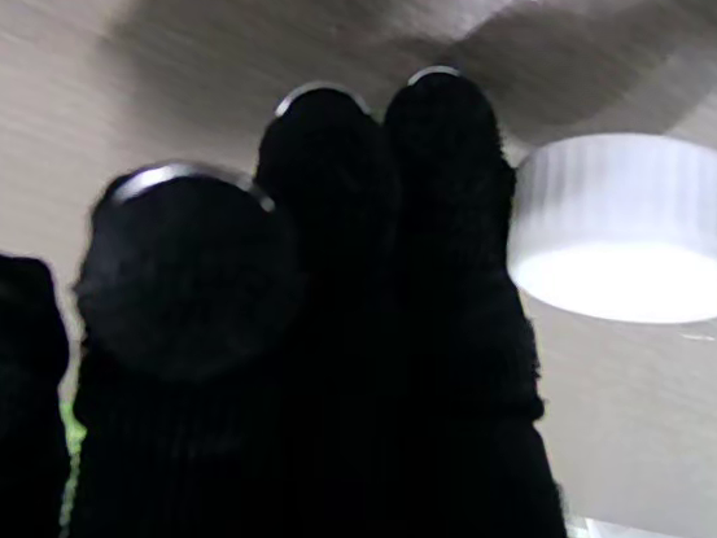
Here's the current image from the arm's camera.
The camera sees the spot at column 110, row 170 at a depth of 12.5 centimetres.
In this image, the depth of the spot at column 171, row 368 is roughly 6.3 centimetres.
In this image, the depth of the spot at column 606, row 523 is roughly 59.4 centimetres.
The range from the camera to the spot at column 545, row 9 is 8.6 centimetres.
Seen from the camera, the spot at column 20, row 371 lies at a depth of 6.3 centimetres.
